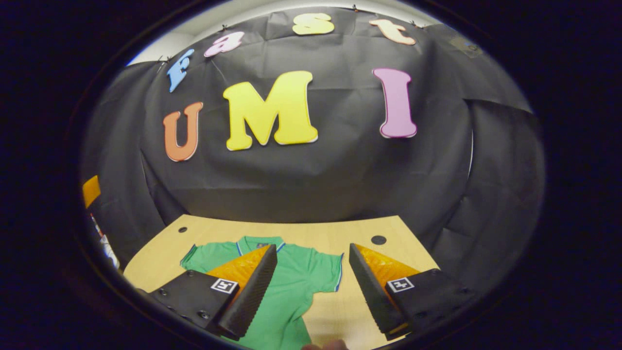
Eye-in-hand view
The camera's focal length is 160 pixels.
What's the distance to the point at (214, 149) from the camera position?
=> The point at (214, 149) sits about 528 millimetres away.
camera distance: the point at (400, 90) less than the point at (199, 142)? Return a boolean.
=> true
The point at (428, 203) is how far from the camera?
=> The point at (428, 203) sits about 542 millimetres away.
